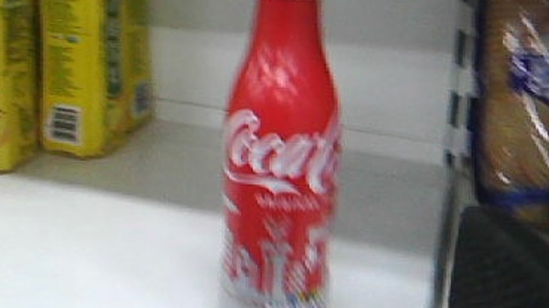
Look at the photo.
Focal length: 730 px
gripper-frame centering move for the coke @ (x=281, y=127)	3 cm right and 6 cm down
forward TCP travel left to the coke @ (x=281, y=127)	18 cm
